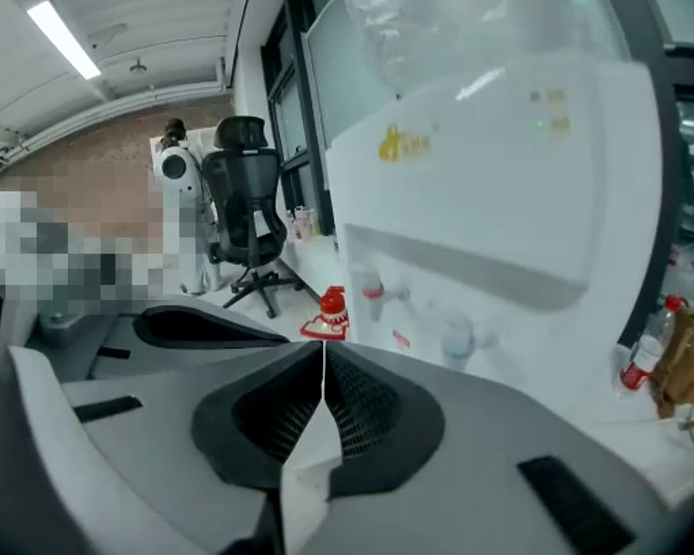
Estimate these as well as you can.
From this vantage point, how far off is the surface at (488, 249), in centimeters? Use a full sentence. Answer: The surface at (488, 249) lies at roughly 10.8 cm from the camera.
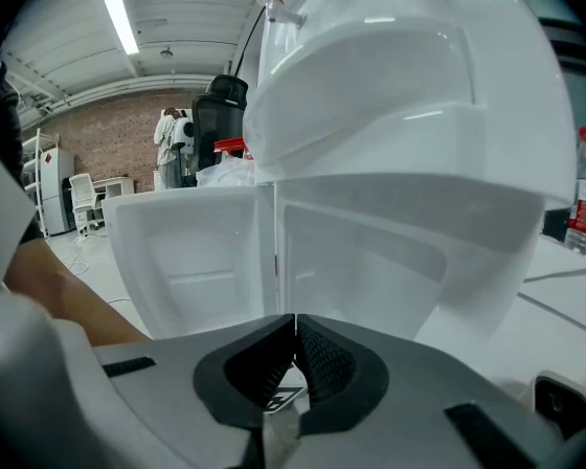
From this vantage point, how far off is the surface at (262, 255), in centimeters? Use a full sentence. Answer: The surface at (262, 255) lies at roughly 28.7 cm from the camera.
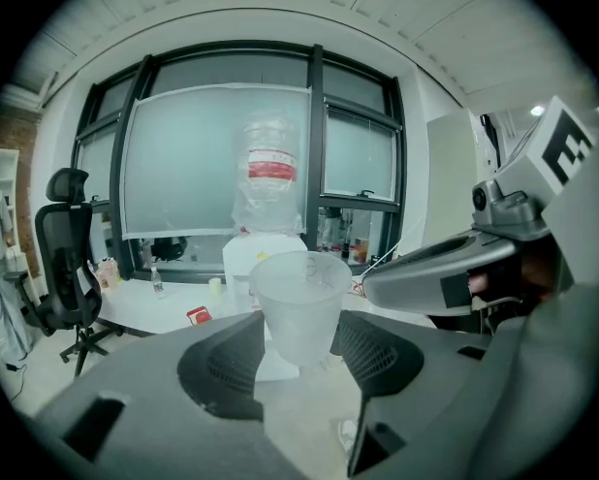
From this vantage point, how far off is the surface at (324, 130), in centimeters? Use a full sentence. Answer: The surface at (324, 130) lies at roughly 95.9 cm from the camera.
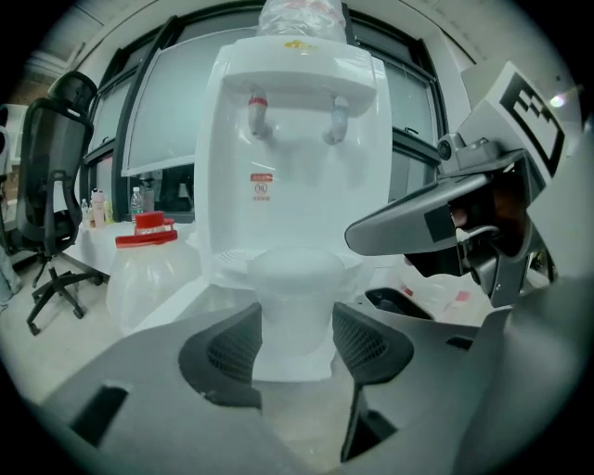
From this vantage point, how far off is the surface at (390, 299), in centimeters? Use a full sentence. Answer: The surface at (390, 299) lies at roughly 50.5 cm from the camera.
